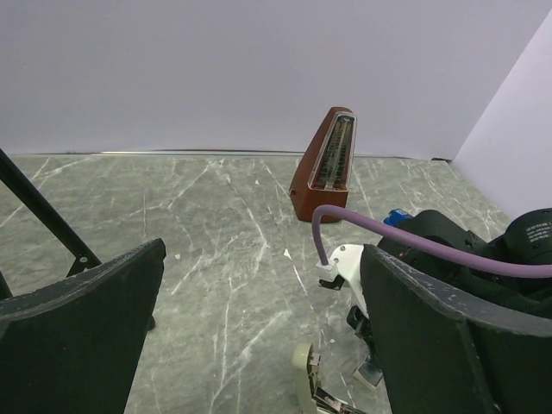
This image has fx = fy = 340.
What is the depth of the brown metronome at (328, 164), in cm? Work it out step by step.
Physical size ~ 9.6 cm
Edge pixels: (301, 161), (350, 167)
Size in the image = sqrt((350 - 301)**2 + (167 - 161)**2) = 49 px
Distance = focal length * physical size / size in the image = 340 * 9.6 / 49 = 66.6 cm
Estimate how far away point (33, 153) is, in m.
0.628
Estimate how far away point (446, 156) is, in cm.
99.7
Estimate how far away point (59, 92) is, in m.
0.608
